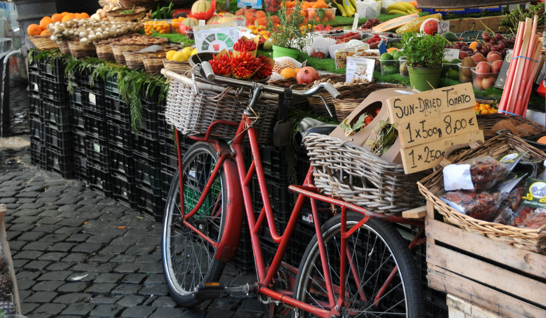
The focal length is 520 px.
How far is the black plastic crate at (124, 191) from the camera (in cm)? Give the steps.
Opposite edges: (112, 174), (136, 208)
Real span ≈ 42.7 cm
Span in the image = √((136 − 112)² + (208 − 174)²) = 42 px
Depth = focal length × real span / span in the image = 520 × 42.7 / 42 = 528.7 cm
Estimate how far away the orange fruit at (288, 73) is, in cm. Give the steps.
Opposite edges: (280, 74), (296, 71)
Real span ≈ 12.9 cm
Span in the image = √((296 − 280)² + (74 − 71)²) = 16 px
Depth = focal length × real span / span in the image = 520 × 12.9 / 16 = 419.2 cm
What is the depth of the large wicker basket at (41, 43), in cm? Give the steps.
Opposite edges: (28, 36), (58, 48)
Real span ≈ 39.2 cm
Span in the image = √((58 − 28)² + (48 − 36)²) = 32 px
Depth = focal length × real span / span in the image = 520 × 39.2 / 32 = 637.0 cm
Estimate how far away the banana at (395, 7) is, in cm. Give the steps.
Opposite edges: (386, 8), (407, 8)
Real span ≈ 29.8 cm
Span in the image = 407 − 386 = 21 px
Depth = focal length × real span / span in the image = 520 × 29.8 / 21 = 737.9 cm
